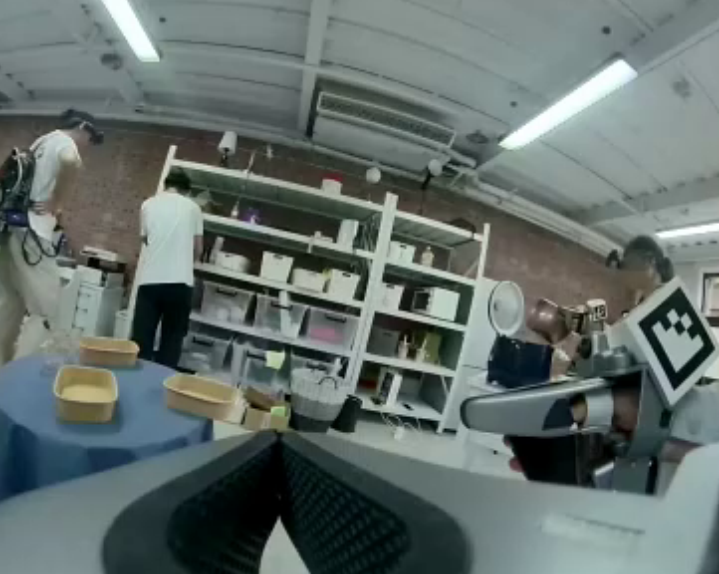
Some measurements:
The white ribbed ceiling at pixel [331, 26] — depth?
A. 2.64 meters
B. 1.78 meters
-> B.
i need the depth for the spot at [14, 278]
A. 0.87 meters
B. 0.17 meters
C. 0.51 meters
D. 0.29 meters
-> A.
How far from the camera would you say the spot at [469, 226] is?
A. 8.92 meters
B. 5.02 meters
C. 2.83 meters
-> C.
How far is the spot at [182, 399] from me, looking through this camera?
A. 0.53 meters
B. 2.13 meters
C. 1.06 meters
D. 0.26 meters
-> A.
